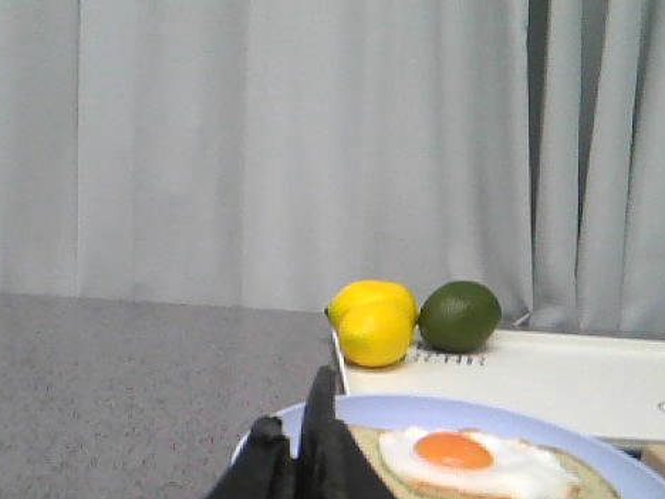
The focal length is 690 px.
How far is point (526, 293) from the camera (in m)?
0.812
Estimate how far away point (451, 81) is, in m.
0.753
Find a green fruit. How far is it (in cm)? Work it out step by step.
Location: (462, 313)
Endpoints: (434, 347), (484, 285)
Size in the image = √((484 − 434)² + (347 − 285)²) = 80 px
True size ≈ 7.7 cm
Depth = focal length × true size / size in the image = 690 × 7.7 / 80 = 66.4 cm
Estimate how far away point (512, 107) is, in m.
0.747
